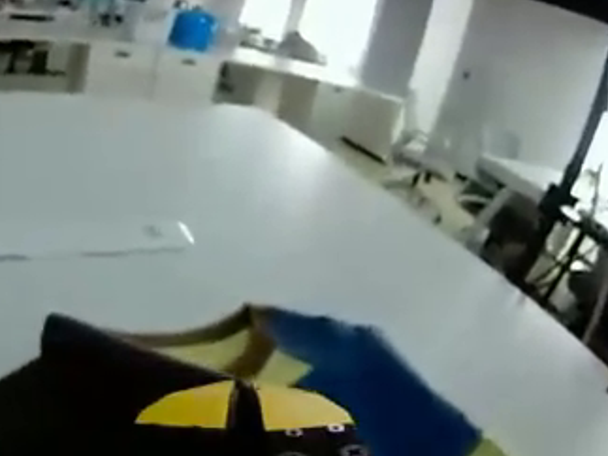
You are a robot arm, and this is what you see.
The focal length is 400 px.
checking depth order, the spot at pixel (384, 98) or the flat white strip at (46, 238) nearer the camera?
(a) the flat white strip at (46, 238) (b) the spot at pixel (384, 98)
a
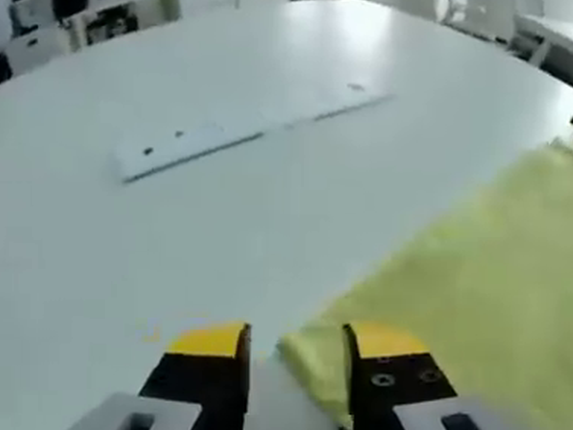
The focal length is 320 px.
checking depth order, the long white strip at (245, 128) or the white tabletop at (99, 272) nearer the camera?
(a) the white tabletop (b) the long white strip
a
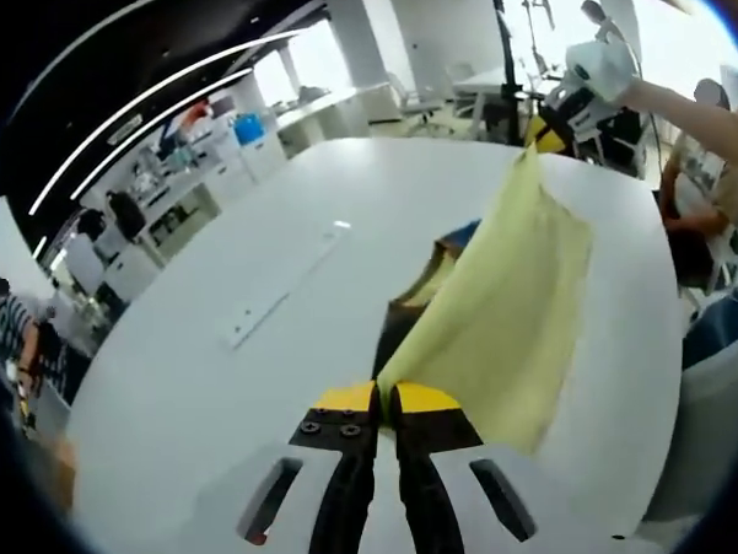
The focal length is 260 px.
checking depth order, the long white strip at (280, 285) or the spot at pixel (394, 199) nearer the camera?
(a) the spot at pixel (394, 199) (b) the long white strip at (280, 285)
b
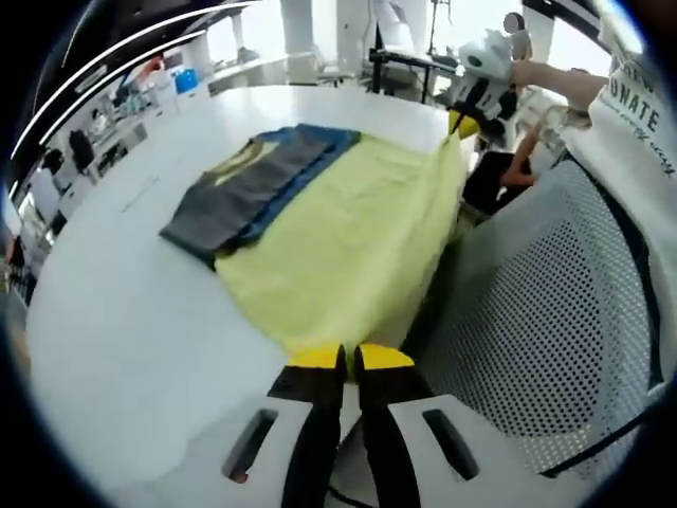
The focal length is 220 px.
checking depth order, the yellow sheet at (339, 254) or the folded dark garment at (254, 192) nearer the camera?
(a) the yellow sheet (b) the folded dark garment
a
